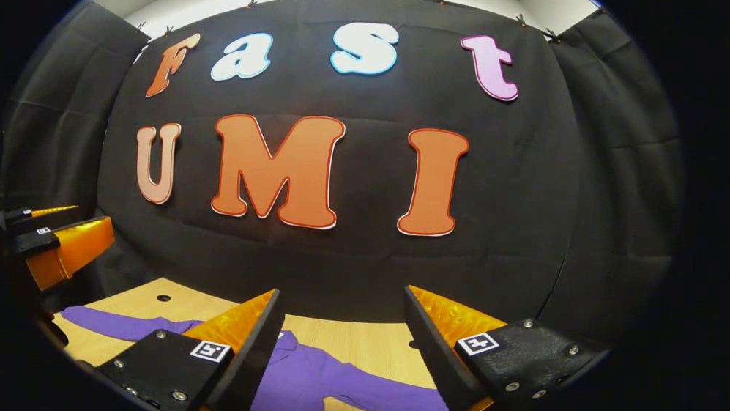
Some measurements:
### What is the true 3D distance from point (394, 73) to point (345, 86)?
13.2 centimeters.

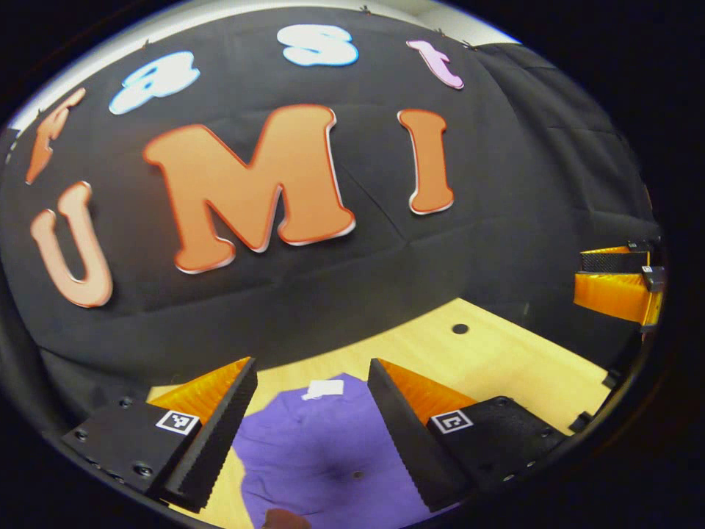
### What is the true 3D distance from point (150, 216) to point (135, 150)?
18.5 centimeters.

